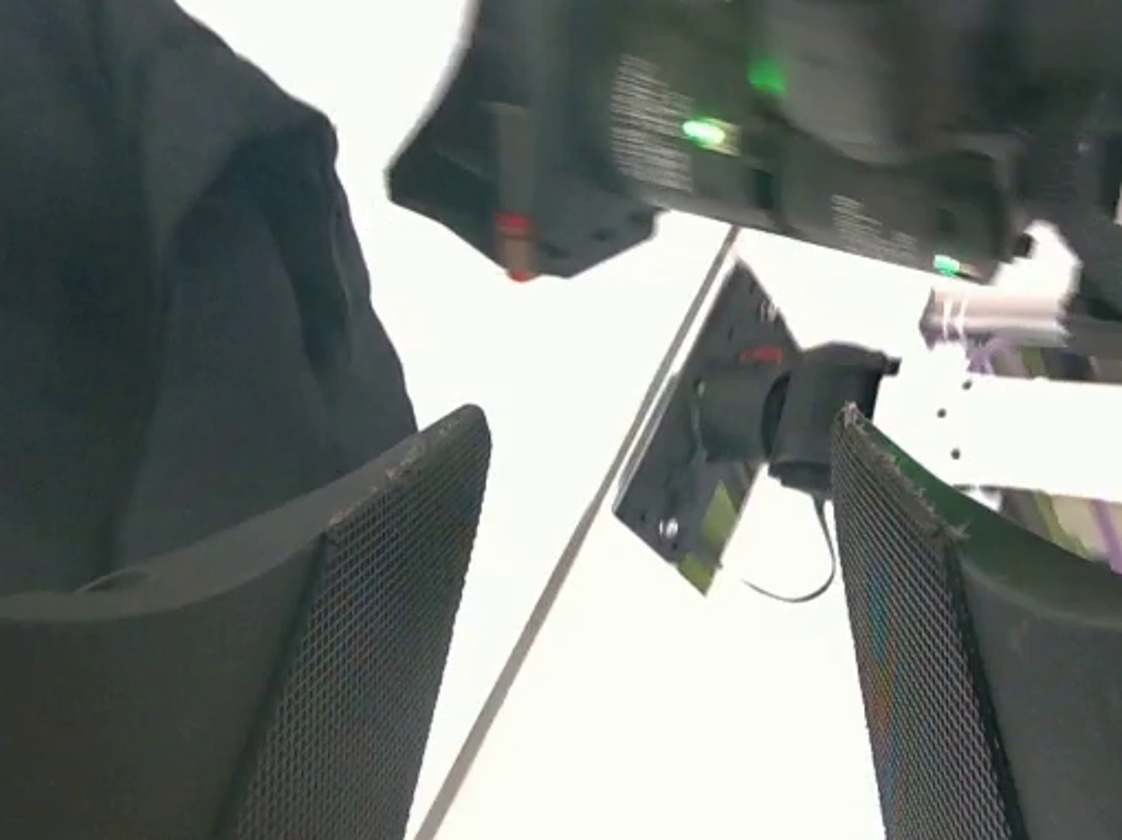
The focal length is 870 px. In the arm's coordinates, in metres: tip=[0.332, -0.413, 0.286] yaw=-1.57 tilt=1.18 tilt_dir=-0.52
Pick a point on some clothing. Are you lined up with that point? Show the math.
Clothing: pixel (161, 269)
Spot straight below the gripper: (144, 386)
Error right in the image: about 0.003 m
Error up in the image: about 0.042 m
Image right, in the arm's axes = (cos(yaw), sin(yaw)) = (cos(-1.57), sin(-1.57)) = (0.001, -1.000)
Image up, in the arm's axes = (-sin(yaw), cos(yaw)) = (1.000, 0.001)
Move = error right * image right + error up * image up = 0.003 * (0.001, -1.000) + 0.042 * (1.000, 0.001) = (0.042, -0.003) m
Goal = tip + move = (0.332, -0.413) + (0.042, -0.003) = (0.374, -0.416) m
Length of the move = sqrt(0.042^2 + (-0.003)^2) = 0.042 m
Lined up (within 0.02 m)? 0.042 >= 0.02, so no
